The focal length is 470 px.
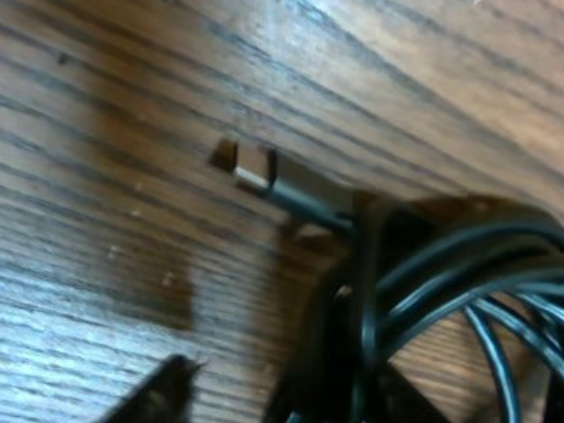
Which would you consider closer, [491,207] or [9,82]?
[9,82]

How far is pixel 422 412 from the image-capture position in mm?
70

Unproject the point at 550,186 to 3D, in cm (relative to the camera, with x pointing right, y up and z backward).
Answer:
(6.7, 0.6, -11.6)

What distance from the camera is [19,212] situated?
0.09m

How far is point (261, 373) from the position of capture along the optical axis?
11.5 cm

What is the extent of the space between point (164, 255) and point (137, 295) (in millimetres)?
11

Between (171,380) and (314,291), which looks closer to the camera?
(171,380)

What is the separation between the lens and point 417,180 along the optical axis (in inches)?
4.22

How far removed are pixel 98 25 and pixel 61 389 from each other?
78 millimetres

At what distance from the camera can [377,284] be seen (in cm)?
9.5

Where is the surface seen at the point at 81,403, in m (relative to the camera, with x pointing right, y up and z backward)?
(-0.046, -0.044, -0.106)

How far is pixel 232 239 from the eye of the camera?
0.333 ft

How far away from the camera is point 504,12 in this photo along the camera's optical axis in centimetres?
9.9

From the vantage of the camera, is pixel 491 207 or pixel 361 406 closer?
pixel 361 406

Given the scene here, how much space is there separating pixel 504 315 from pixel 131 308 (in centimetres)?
8.5

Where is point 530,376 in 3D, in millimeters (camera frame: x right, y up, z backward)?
(73, -49, -136)

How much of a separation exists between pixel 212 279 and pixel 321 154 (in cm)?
3.6

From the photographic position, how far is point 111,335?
102mm

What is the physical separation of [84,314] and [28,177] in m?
0.03

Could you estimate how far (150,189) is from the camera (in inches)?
3.70
